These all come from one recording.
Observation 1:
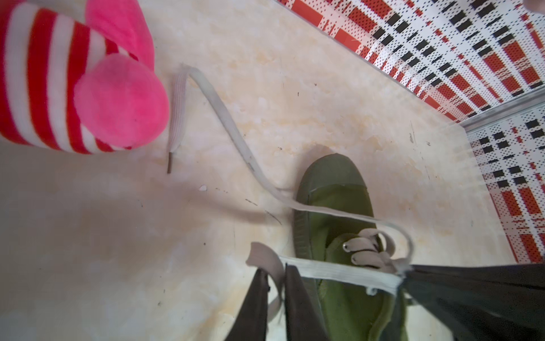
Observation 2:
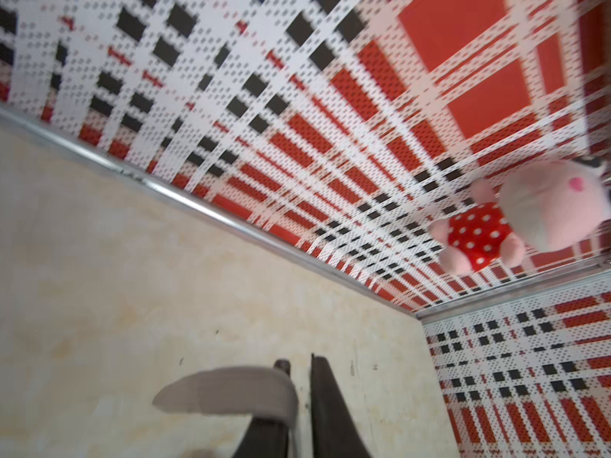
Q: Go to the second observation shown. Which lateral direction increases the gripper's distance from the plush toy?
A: Left.
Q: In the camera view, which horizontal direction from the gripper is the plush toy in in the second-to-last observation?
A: Left.
